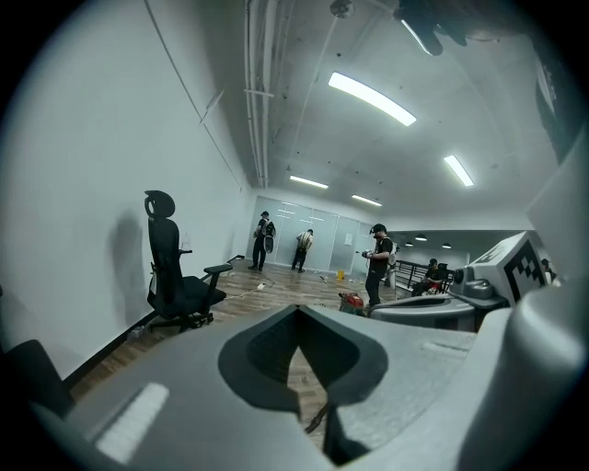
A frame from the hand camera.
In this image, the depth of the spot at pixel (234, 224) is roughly 138.4 in.
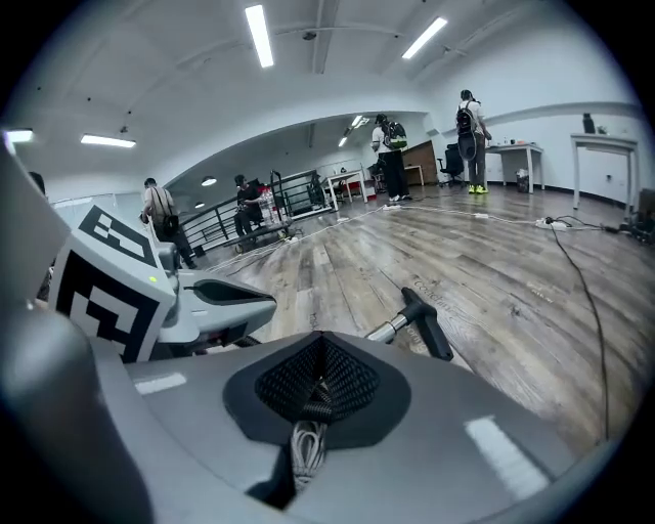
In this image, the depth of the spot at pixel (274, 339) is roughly 18.5 in.
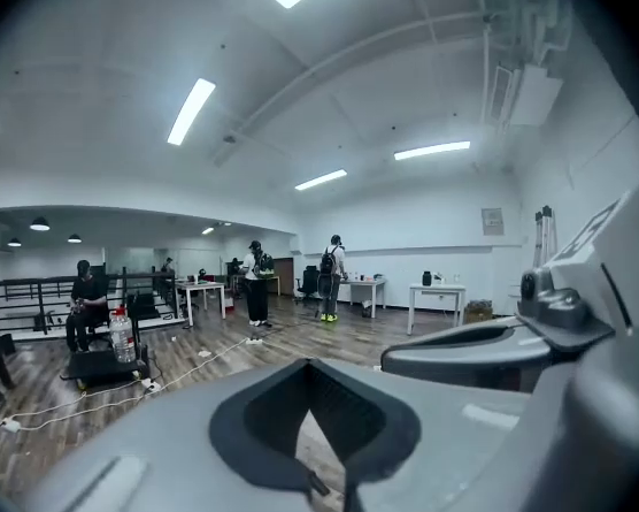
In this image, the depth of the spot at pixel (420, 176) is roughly 139.8 in.
